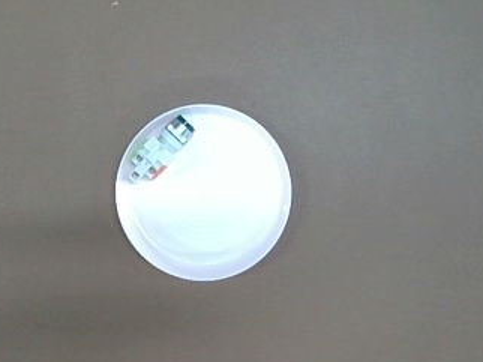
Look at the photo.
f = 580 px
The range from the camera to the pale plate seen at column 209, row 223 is 0.629 m.
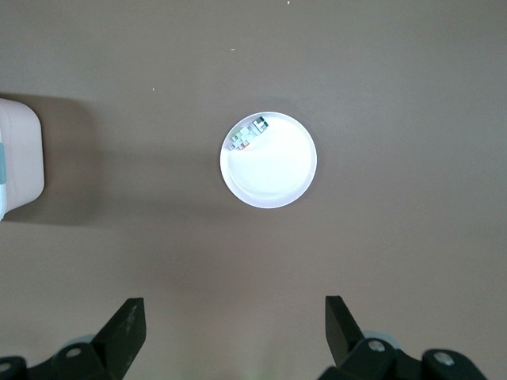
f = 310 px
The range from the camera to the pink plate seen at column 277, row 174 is 0.606 m.
